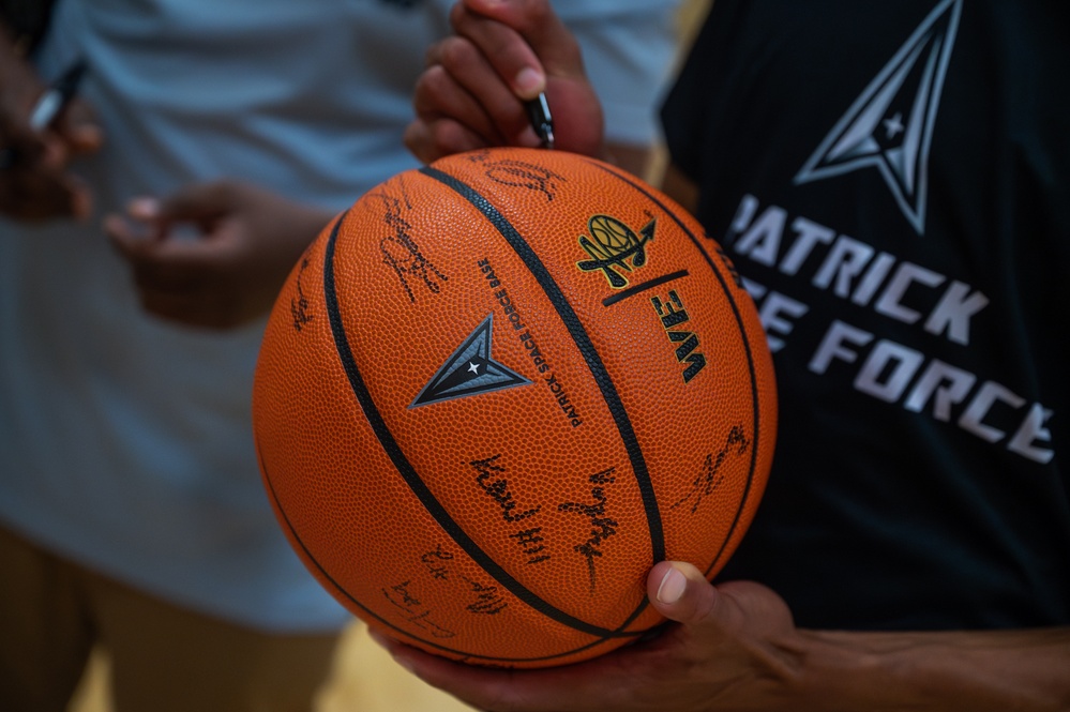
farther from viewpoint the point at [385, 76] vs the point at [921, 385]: The point at [385, 76]
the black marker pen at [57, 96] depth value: 74.3 centimetres
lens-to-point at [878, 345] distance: 57.3 centimetres
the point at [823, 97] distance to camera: 59.2 centimetres
